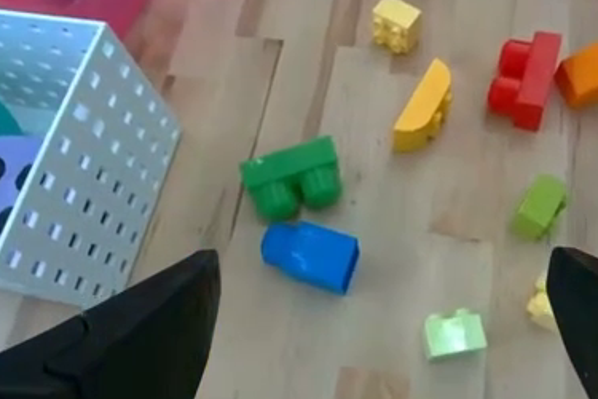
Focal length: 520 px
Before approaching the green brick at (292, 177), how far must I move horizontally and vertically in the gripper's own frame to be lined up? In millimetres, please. Left 42 mm and down 60 mm
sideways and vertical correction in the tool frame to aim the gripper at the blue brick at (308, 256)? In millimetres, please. Left 30 mm and down 95 mm
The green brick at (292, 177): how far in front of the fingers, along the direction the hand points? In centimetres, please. Approximately 22.2 cm
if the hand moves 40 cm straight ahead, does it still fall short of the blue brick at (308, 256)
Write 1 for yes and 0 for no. 0
